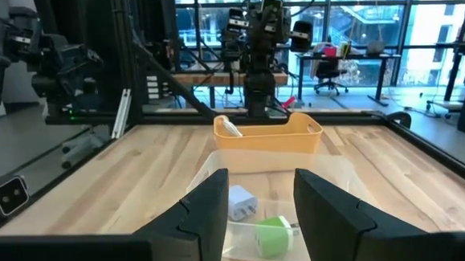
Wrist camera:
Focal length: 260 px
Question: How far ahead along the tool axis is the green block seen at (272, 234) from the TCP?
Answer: about 13.8 centimetres

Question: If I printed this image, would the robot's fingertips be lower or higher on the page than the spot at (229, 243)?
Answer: higher

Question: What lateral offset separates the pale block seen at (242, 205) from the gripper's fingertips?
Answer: left by 0.8 centimetres

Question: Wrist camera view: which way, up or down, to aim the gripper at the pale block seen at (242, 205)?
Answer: down

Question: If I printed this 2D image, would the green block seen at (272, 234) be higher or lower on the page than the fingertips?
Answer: lower

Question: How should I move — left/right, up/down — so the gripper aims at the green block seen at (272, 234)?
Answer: right by 2.4 centimetres; down by 14.5 centimetres

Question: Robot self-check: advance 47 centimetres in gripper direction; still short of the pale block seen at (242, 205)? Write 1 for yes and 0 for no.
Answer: 0

